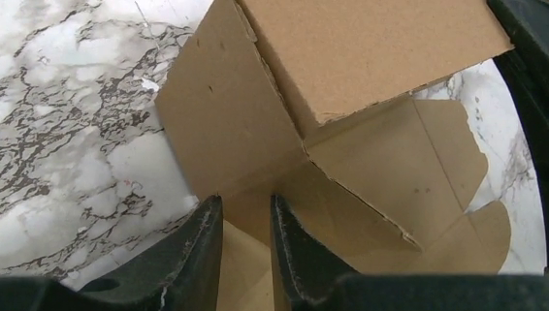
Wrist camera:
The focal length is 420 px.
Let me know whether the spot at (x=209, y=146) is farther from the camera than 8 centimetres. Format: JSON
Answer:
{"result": true}
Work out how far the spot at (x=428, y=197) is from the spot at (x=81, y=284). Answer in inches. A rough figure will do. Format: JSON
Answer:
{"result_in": 9}
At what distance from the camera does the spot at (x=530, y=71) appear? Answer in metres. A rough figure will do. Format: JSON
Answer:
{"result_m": 0.17}
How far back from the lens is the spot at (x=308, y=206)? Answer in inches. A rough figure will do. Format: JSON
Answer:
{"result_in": 6}
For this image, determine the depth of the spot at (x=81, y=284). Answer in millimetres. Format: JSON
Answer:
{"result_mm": 161}
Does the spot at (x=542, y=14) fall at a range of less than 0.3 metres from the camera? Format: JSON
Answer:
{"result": true}
